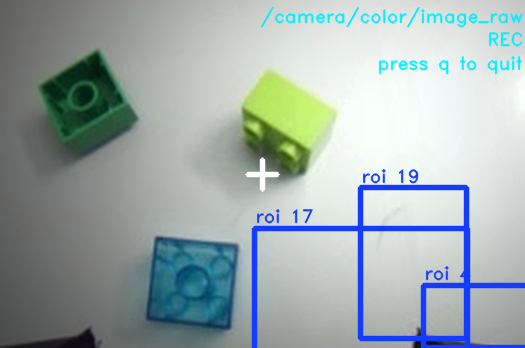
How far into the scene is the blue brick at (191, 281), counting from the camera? ~18.6 cm.
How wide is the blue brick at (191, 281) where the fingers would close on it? ~3.1 cm.
